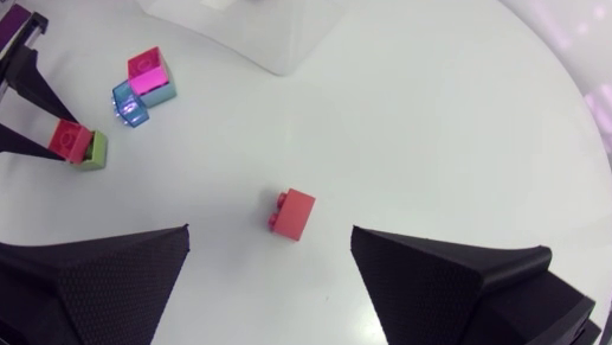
### Need depth of the green brick seen at 94,152 from the camera.
Options: 7.2 inches | 3.3 inches | 2.2 inches | 4.9 inches
7.2 inches

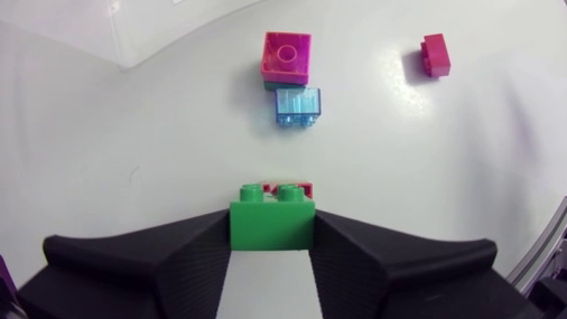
### Need depth of the single red brick seen at 434,55 from the camera.
Options: 11.0 inches | 7.1 inches | 4.5 inches
7.1 inches

